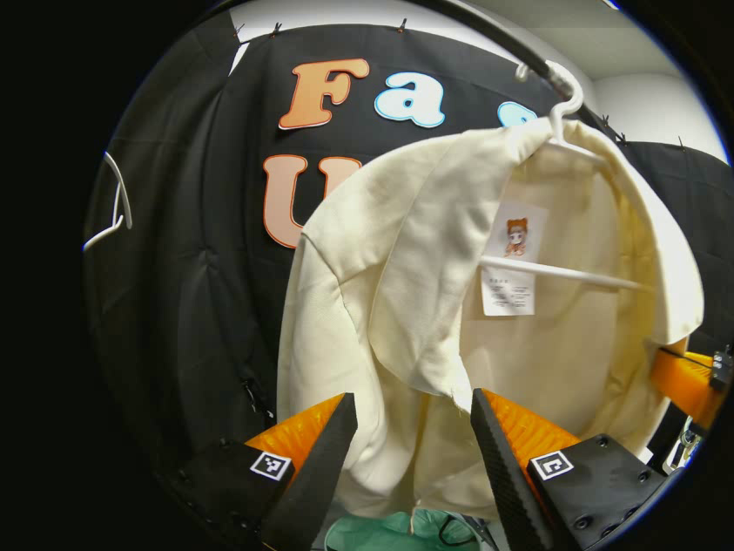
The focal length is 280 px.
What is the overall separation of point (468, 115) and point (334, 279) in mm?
814

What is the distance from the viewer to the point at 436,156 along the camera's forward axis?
5.61 inches

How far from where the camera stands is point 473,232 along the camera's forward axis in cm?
13.0

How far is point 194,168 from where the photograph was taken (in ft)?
2.330

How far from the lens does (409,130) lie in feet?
2.236

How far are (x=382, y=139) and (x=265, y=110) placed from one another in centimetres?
40.1

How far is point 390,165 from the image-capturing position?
0.507ft

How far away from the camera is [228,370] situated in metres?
0.882

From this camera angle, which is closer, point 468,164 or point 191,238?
point 468,164

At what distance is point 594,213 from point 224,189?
0.896m

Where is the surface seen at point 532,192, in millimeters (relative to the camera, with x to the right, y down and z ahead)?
(108, -64, 153)

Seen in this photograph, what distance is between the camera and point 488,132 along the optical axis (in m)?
0.134

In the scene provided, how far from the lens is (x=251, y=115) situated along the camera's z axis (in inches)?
27.24

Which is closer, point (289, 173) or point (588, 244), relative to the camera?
point (588, 244)

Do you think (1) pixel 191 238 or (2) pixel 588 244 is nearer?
(2) pixel 588 244

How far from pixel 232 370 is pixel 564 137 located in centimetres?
111.3

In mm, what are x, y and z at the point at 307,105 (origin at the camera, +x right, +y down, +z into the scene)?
(-202, -565, 672)
